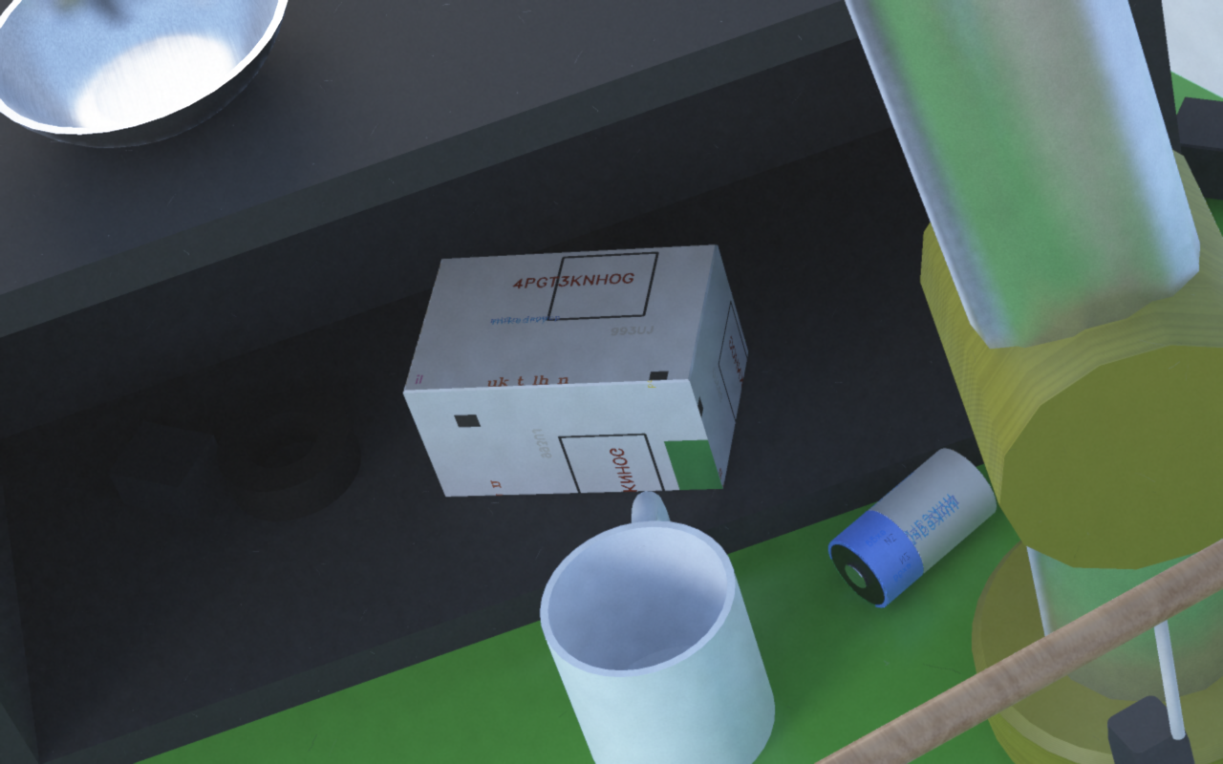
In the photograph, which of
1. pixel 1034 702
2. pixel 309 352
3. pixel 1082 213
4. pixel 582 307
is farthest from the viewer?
pixel 309 352

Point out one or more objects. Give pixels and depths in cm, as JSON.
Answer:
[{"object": "bowl", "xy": [129, 65], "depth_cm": 108.0}, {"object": "box", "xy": [579, 372], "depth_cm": 116.1}]

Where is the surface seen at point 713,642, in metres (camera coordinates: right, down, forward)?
(0.037, 0.094, 1.063)

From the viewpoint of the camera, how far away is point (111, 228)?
102.3cm

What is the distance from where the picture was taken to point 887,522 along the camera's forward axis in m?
1.14

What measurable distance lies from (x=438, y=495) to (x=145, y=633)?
0.437 feet

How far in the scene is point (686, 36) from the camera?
3.353 feet

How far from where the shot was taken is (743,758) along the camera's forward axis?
1.11 m

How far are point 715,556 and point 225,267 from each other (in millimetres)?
301

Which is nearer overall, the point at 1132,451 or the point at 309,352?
the point at 1132,451

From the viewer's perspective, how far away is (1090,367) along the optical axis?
0.90 meters

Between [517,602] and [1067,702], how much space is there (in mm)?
237

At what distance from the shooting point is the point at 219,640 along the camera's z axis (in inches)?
47.12

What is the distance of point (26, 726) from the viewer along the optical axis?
1173 mm

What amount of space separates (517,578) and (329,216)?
218 millimetres

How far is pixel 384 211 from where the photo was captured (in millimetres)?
1279

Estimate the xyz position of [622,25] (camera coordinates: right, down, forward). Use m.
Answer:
(0.004, -0.126, 1.035)

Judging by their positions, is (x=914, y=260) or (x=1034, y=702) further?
(x=914, y=260)
